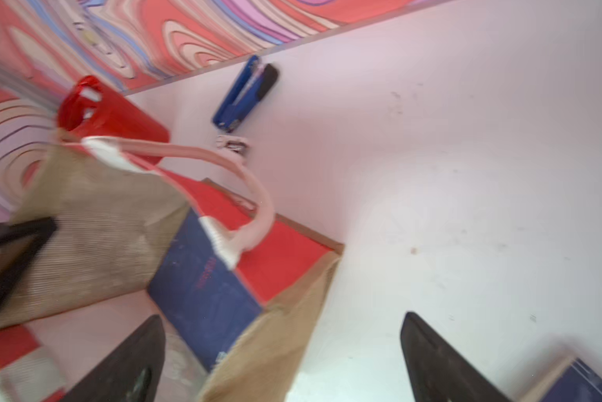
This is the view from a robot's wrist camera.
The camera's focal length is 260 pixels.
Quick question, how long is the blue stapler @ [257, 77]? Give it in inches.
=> 5.8
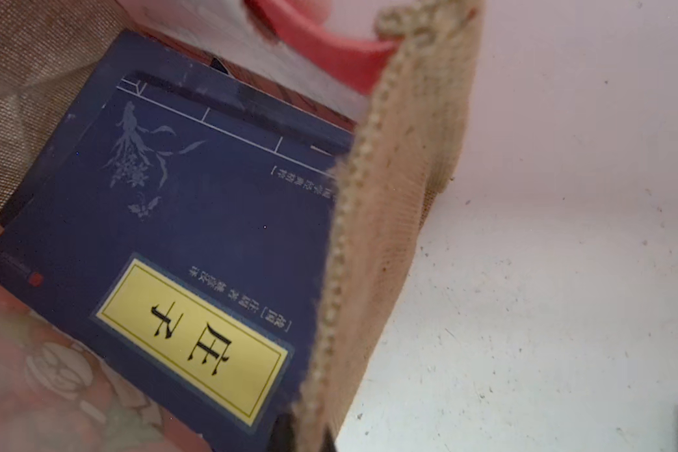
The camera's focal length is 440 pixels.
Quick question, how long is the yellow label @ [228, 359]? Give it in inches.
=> 3.6
